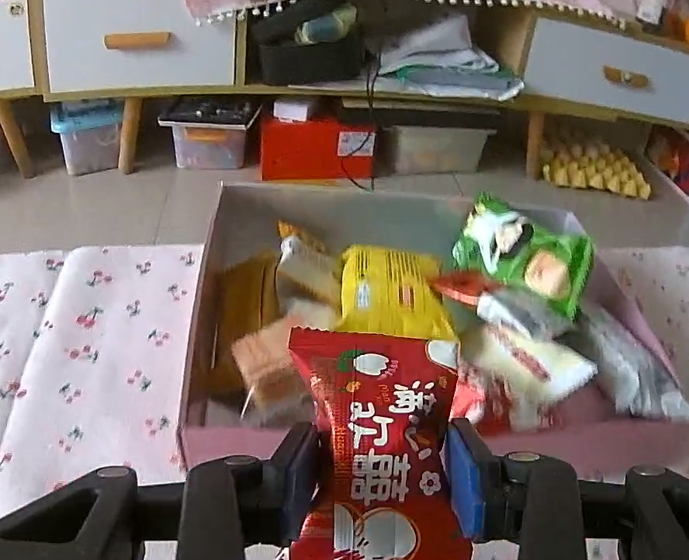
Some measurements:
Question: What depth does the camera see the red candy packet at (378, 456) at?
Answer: The depth is 13.4 centimetres.

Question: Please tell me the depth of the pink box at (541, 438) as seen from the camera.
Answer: About 23.5 centimetres from the camera.

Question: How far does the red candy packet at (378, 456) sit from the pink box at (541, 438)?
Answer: Looks like 13.0 centimetres.

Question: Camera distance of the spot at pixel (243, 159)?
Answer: That's 113.7 centimetres.

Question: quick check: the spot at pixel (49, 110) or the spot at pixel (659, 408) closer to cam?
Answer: Should be the spot at pixel (659, 408).

